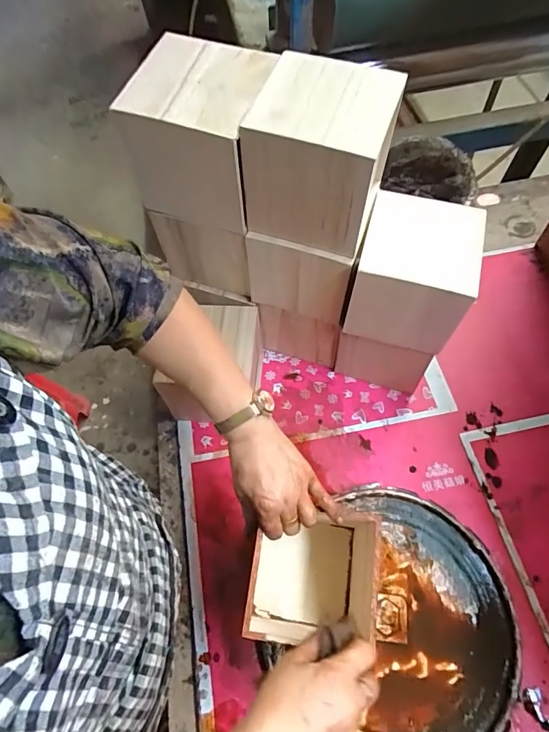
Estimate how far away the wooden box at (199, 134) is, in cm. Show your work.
Edges: (206, 40), (173, 218)
Actual size ≈ 19.4 cm
Apparent size = √((206 − 173)² + (218 − 40)²) = 181 px
Focal length ≈ 440 px
Distance = focal length × actual size / apparent size = 440 × 19.4 / 181 = 47.2 cm
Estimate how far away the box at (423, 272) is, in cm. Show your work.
Edges: (435, 200), (399, 347)
Actual size ≈ 18.8 cm
Apparent size = √((435 − 399)² + (347 − 200)²) = 151 px
Distance = focal length × actual size / apparent size = 440 × 18.8 / 151 = 54.8 cm
